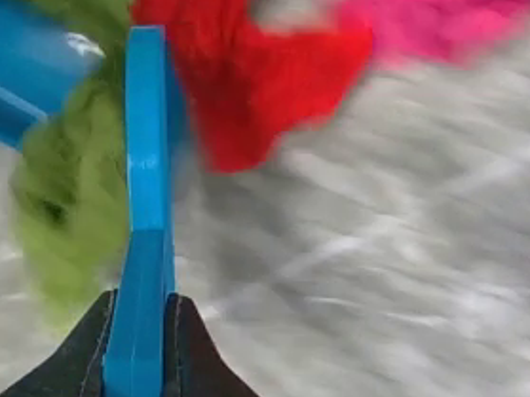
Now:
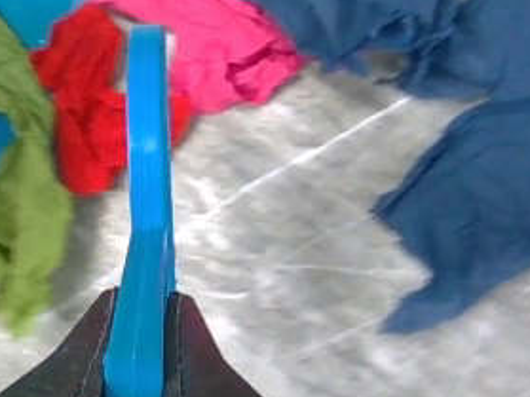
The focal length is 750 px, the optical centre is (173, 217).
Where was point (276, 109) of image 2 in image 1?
[508, 80]
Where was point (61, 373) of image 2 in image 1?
on the gripper
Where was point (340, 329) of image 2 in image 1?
out of view
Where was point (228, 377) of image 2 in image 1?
on the gripper
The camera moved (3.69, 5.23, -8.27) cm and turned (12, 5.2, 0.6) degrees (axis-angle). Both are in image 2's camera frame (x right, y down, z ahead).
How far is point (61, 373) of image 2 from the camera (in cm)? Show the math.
Match in image 1: it moves with the camera, so can't triangulate
Depth ≈ 9.8 cm
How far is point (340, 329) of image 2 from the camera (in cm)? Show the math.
Match in image 1: out of view, so can't triangulate
Depth ≈ 32.0 cm
